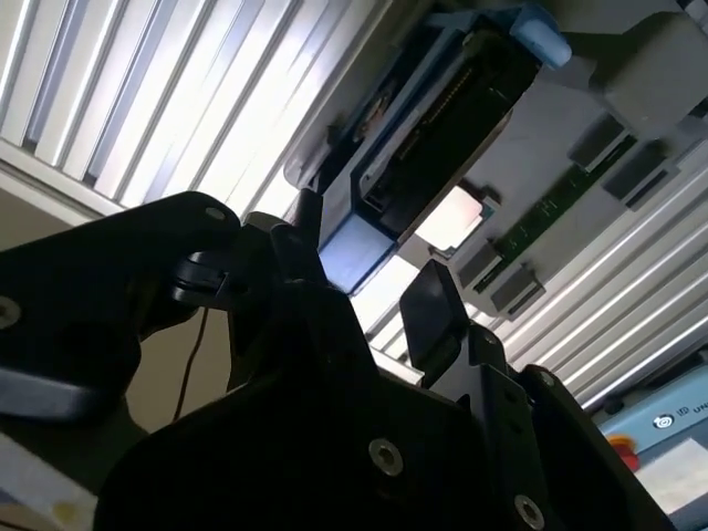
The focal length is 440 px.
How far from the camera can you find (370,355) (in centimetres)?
8.2

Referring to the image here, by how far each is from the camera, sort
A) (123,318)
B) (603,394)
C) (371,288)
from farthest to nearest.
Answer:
(603,394) → (371,288) → (123,318)

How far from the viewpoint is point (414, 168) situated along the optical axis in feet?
0.45

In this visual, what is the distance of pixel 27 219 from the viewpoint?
12.04 inches

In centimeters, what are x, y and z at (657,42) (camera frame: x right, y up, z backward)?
(9.2, 6.7, -13.1)

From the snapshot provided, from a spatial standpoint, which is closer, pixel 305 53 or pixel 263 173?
pixel 305 53

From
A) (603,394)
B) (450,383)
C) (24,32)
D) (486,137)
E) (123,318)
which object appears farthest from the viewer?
(603,394)

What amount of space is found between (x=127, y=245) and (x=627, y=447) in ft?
1.46

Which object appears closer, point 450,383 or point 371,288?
point 450,383

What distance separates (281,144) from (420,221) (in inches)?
6.28

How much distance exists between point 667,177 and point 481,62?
0.705 feet

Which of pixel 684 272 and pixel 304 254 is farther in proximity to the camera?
pixel 684 272

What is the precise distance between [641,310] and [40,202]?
0.46 metres

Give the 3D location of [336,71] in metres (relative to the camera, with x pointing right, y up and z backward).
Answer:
(-0.010, 0.114, -0.258)

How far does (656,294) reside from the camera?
347 mm

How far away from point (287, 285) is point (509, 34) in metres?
0.09

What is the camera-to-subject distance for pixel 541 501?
0.225ft

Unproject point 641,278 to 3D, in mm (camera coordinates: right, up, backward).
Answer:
(225, -11, -339)

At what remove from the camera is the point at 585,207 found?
0.30 m

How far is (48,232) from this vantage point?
0.31 meters

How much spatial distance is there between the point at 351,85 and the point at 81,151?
0.18 m

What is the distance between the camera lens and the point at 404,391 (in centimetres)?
8.5

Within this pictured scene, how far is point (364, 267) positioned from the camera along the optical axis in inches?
5.93
